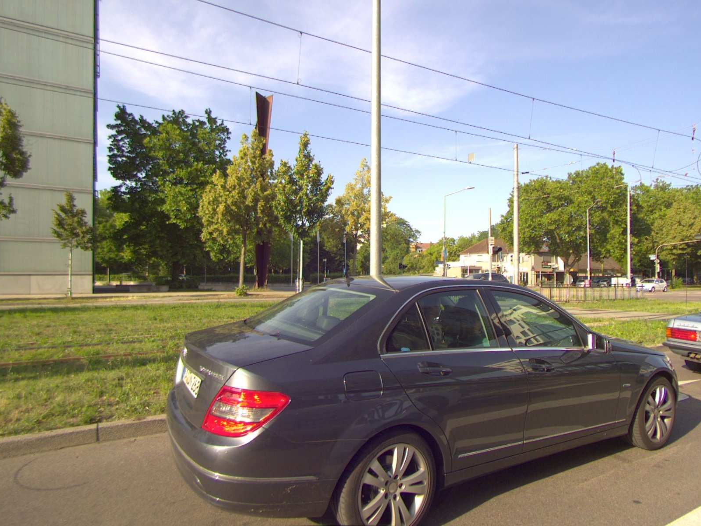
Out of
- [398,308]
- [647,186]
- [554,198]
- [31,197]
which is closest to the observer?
[398,308]

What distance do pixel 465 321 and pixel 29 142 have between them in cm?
3681

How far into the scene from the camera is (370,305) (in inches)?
97.5

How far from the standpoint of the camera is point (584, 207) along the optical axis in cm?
5444

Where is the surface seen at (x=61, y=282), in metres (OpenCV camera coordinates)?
(-20.93, 1.39, 30.82)

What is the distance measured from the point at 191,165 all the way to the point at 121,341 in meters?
29.9

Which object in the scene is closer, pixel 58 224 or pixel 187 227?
pixel 58 224

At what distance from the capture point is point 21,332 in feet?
30.6

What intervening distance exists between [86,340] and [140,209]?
3005 centimetres

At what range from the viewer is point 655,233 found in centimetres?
5800

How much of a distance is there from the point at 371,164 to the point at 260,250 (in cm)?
3605

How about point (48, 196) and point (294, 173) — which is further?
point (48, 196)

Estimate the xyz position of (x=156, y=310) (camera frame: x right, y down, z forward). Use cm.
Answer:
(-625, 149, 1378)

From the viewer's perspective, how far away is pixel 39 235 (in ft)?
99.2

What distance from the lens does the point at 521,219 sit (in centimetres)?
5814

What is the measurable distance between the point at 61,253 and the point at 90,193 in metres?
4.66

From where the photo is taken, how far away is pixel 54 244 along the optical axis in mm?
30726

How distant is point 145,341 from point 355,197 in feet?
95.4

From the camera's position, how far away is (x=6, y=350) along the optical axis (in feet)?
24.0

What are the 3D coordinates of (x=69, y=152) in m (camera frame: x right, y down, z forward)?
(-20.67, -7.79, 31.35)

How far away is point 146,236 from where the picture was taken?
115 feet

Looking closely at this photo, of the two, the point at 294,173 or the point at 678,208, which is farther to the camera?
the point at 678,208

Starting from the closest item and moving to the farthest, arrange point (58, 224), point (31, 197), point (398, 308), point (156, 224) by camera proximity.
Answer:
point (398, 308)
point (58, 224)
point (31, 197)
point (156, 224)
